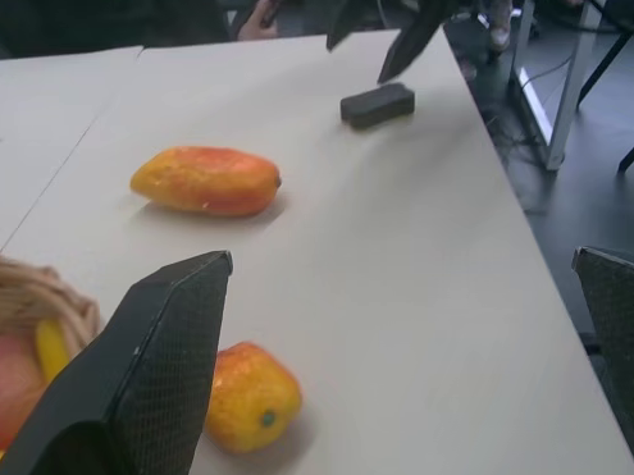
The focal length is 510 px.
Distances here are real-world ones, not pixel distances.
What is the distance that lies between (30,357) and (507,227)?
0.30 metres

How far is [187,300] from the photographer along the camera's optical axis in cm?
7.9

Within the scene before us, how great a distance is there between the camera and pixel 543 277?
0.32 metres

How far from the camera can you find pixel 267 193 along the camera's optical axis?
37.6 cm

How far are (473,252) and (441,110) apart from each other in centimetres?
20.2

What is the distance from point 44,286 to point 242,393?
9.9 centimetres

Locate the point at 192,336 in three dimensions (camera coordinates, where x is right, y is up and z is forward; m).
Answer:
(-0.019, -0.015, 0.079)

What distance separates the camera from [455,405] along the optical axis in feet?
0.86

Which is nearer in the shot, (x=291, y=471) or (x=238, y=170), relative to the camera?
(x=291, y=471)

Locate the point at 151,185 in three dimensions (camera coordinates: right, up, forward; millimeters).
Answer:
(-120, 38, 376)

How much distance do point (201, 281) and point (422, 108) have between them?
0.45m

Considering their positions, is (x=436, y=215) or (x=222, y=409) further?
(x=436, y=215)

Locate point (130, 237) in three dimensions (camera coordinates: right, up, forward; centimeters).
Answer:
(-14.3, 0.0, 39.6)

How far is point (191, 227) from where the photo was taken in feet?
1.30

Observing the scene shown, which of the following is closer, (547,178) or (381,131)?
(381,131)

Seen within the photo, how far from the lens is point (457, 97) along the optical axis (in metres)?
0.51

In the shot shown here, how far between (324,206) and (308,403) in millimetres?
169

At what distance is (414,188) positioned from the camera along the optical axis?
1.321 feet

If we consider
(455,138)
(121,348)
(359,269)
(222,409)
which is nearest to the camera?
(121,348)

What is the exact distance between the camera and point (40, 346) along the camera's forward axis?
231mm

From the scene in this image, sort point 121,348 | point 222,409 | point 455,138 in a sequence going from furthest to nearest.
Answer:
point 455,138 > point 222,409 > point 121,348

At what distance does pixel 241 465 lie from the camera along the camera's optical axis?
252 millimetres

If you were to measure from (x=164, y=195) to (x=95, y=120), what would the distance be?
0.24 meters
